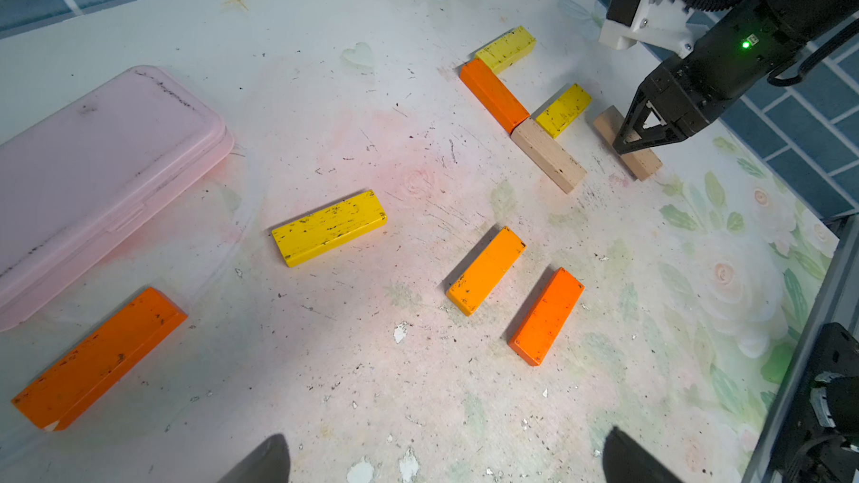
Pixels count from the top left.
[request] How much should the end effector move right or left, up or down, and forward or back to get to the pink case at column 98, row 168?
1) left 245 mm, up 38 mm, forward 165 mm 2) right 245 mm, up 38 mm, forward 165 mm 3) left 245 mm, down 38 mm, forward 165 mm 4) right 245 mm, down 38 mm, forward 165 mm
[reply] 1
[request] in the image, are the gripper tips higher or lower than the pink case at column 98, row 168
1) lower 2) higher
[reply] 1
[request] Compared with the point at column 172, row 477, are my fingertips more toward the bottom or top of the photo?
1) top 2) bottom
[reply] 1
